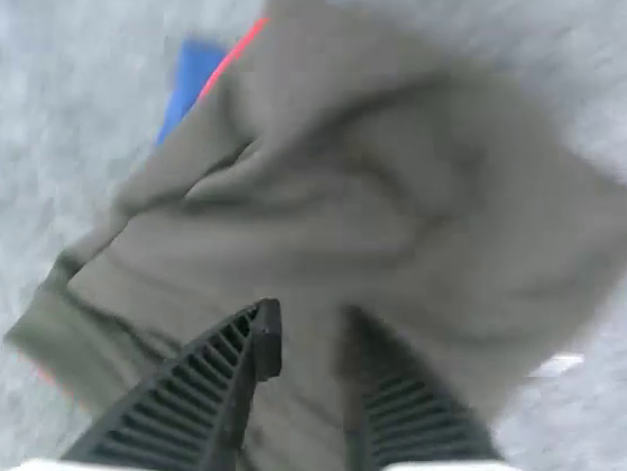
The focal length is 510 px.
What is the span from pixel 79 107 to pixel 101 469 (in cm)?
19.2

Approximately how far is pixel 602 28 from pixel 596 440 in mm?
205

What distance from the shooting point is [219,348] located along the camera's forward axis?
11.3 cm

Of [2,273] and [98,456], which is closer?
[98,456]

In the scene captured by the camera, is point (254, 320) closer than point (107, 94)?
Yes

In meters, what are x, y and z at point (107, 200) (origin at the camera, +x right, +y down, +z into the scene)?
(-0.095, -0.016, 0.231)

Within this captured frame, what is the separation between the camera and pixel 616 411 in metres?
0.267

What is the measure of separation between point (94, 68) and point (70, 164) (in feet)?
0.144

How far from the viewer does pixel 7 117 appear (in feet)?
0.733

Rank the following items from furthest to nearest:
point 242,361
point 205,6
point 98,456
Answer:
point 205,6, point 242,361, point 98,456

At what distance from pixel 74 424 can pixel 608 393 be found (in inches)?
10.52

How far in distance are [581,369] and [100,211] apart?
24.8 centimetres

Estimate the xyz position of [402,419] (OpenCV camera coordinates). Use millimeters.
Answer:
(16, 33, 91)

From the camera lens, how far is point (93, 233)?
0.230m

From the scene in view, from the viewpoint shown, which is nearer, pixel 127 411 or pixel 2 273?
pixel 127 411

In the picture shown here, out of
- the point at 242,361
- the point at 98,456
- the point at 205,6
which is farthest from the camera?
the point at 205,6

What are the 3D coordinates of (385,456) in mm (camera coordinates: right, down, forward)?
(11, 36, 83)

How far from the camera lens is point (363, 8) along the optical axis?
228 mm

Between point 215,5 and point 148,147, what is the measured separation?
0.070m

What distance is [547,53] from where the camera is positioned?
237 mm

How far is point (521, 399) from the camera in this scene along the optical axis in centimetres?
26.2

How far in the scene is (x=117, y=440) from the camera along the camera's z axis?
0.084 metres

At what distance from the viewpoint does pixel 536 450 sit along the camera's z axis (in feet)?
0.878
